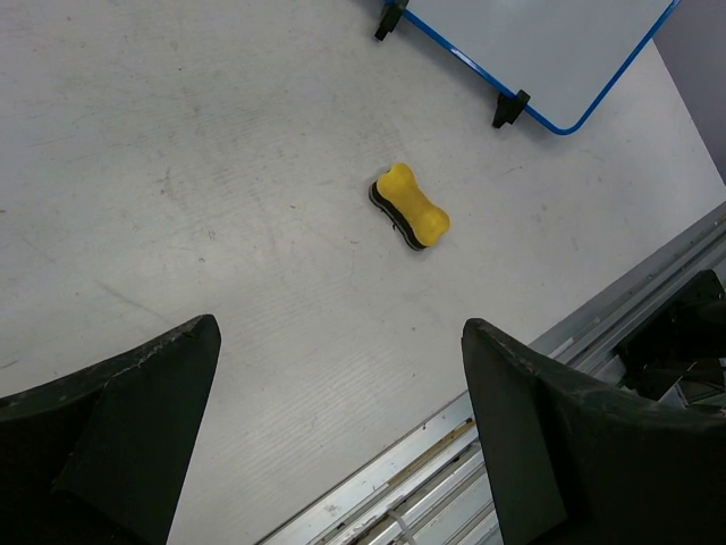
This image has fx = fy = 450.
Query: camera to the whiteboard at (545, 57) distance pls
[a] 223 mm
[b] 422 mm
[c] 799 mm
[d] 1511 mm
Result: [b]
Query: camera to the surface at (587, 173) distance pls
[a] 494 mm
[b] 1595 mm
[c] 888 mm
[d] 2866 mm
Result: [a]
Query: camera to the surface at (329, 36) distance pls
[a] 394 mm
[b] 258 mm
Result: [a]
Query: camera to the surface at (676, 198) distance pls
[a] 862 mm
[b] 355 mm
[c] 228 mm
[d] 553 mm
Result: [d]
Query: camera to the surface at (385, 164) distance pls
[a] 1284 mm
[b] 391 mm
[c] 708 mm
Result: [b]
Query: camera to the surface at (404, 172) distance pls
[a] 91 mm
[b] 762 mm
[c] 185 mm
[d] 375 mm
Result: [d]
